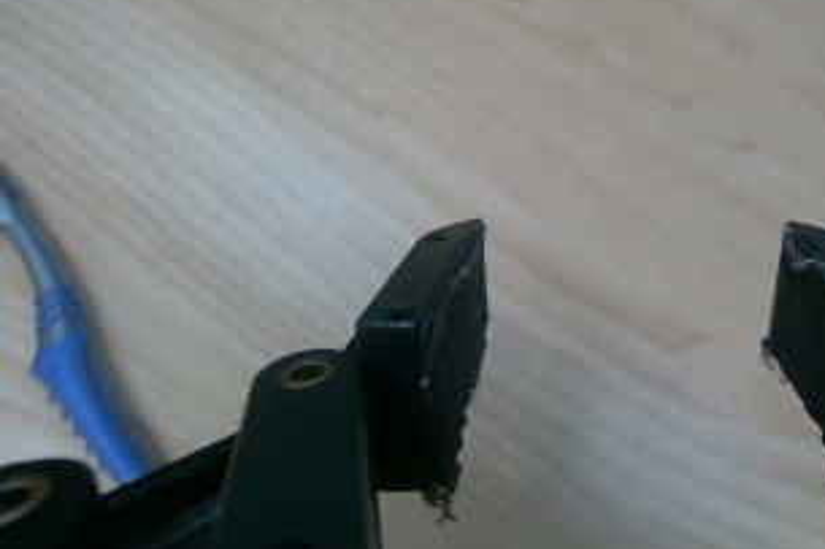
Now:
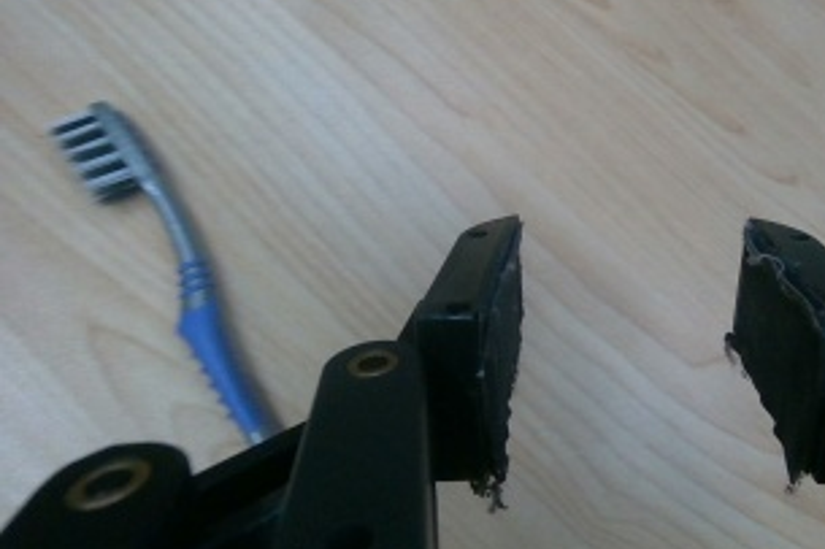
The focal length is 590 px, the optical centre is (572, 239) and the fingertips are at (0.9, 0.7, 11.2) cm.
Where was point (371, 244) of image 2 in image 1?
[283, 256]
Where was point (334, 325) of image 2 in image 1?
[241, 349]
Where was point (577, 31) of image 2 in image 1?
[497, 25]
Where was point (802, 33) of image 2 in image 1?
[734, 11]
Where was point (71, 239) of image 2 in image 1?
out of view
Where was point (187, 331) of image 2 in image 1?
[44, 369]
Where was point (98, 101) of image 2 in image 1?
out of view
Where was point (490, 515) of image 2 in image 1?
[439, 527]
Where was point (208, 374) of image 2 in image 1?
[70, 418]
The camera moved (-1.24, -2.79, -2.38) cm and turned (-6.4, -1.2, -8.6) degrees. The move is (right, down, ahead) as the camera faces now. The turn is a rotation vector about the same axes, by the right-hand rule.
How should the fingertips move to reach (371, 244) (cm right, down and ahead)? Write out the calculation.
Match in image 1: (283, 256)
Lens distortion: small
Without the rotation = (283, 256) rotated by (6.4, 1.2, 8.6) degrees = (302, 148)
Disparity in y = 148 − 244 = -96 px
Pixels from centre = 148 − 239 = -91 px
Depth = (focal length × move down − pixels from centre × move ahead) ÷ disparity = (590 × (-2.79) − (-91) × (-2.38)) ÷ (-96) = (-1646.1 − 216.58) ÷ (-96) = -1862.68 ÷ (-96) = 19.4 cm
Right of the camera = (x − centre x) × depth ÷ focal length = (371 − 572) × 19.4 ÷ 590 = -6.6 cm
Down from the camera = (y − centre y) × depth ÷ focal length = (244 − 239) × 19.4 ÷ 590 = 0.2 cm
Offset = (right, down, depth) − fingertips = (-6.6, 0.2, 19.4) − (0.9, 0.7, 11.2) = (-7.5, -0.5, 8.2) cm
Between the fingers? no
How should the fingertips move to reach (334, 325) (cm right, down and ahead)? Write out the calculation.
Match in image 1: (241, 349)
Lens distortion: small
Without the rotation = (241, 349) rotated by (6.4, 1.2, 8.6) degrees = (253, 233)
Disparity in y = 233 − 325 = -92 px
Pixels from centre = 233 − 239 = -6 px
Depth = (focal length × move down − pixels from centre × move ahead) ÷ disparity = (590 × (-2.79) − (-6) × (-2.38)) ÷ (-92) = (-1646.1 − 14.28) ÷ (-92) = -1660.38 ÷ (-92) = 18.0 cm
Right of the camera = (x − centre x) × depth ÷ focal length = (334 − 572) × 18.0 ÷ 590 = -7.3 cm
Down from the camera = (y − centre y) × depth ÷ focal length = (325 − 239) × 18.0 ÷ 590 = 2.6 cm
Offset = (right, down, depth) − fingertips = (-7.3, 2.6, 18.0) − (0.9, 0.7, 11.2) = (-8.2, 1.9, 6.8) cm
Between the fingers? no
